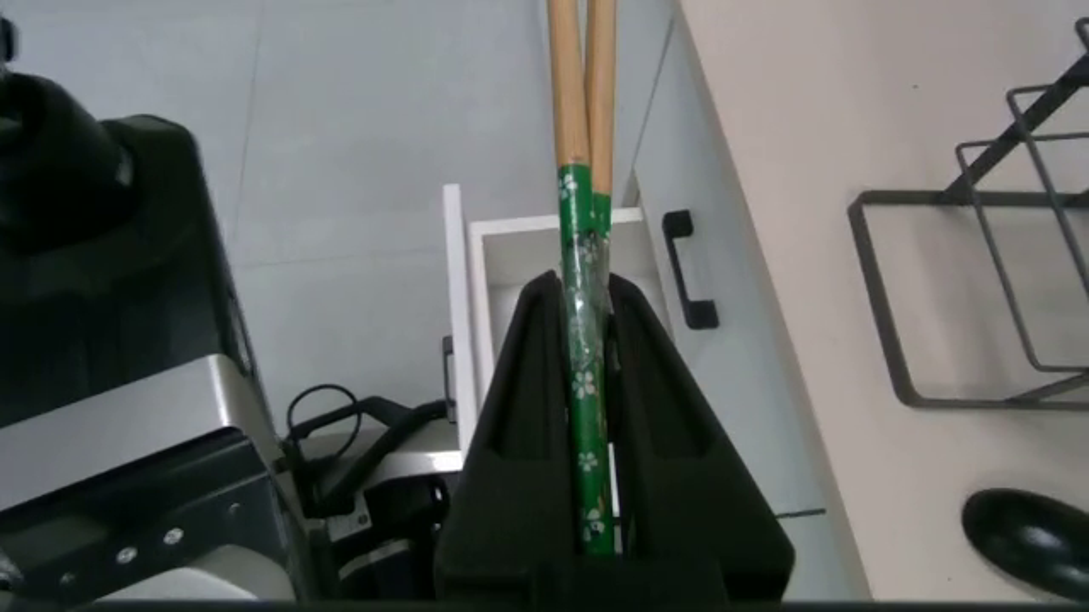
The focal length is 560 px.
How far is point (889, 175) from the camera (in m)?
0.272
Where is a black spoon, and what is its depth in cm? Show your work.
Location: (1030, 536)
Edges: (1017, 578), (1044, 496)
Size in the image = √((1044 − 1017)² + (578 − 496)²) = 86 px
True size ≈ 3.2 cm
Depth = focal length × true size ÷ size in the image = 560 × 3.2 ÷ 86 = 20.8 cm
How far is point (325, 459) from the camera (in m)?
0.743
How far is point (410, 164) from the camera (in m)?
1.164
